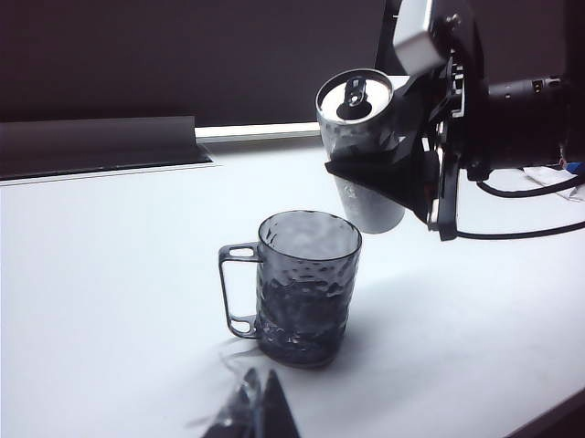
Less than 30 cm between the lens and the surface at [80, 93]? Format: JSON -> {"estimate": false}
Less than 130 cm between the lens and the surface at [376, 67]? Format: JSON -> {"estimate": true}
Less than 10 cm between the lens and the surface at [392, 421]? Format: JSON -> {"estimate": false}
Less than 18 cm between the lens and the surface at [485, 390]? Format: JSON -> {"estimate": false}
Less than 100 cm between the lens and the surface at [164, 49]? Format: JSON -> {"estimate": true}
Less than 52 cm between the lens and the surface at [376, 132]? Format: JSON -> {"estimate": true}
